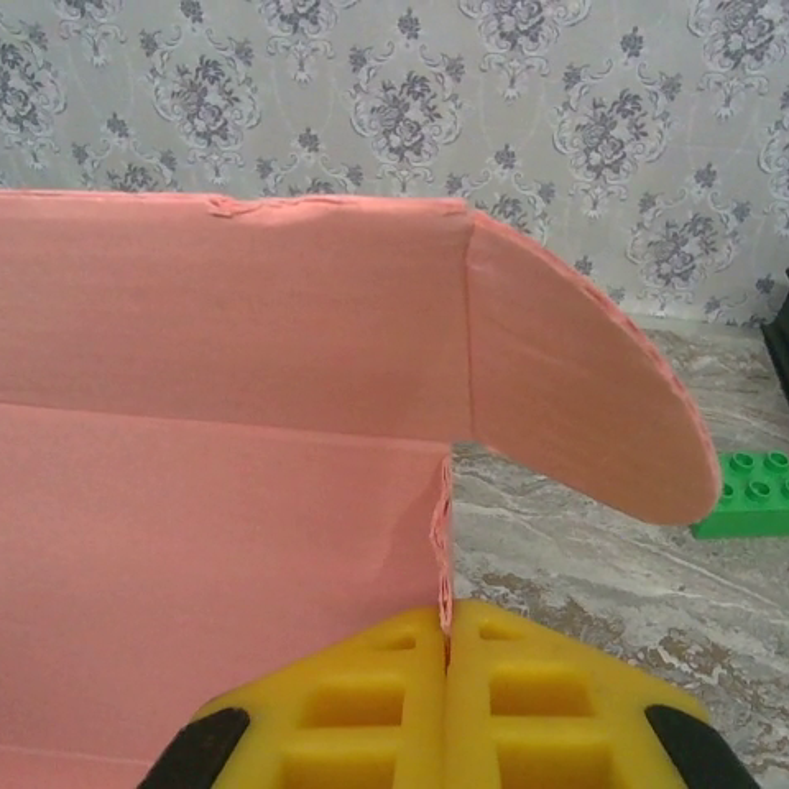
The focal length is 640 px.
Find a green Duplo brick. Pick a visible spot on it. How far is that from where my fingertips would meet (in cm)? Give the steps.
Where the fingertips would meet: pixel (445, 638), depth: about 9.3 cm
Green Duplo brick: pixel (753, 495), depth: about 26.3 cm
Forward = object depth - fingertip depth = 26.3 - 9.3 = 17.0 cm
Right of the fingertips: about 12.9 cm
Down from the fingertips: about 0.6 cm
Distance = sqrt(forward^2 + right^2 + down^2) = sqrt(17.0^2 + 12.9^2 + 0.6^2) = 21.3 cm
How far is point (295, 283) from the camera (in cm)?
7.9
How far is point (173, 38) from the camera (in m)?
0.346
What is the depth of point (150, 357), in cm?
8.8
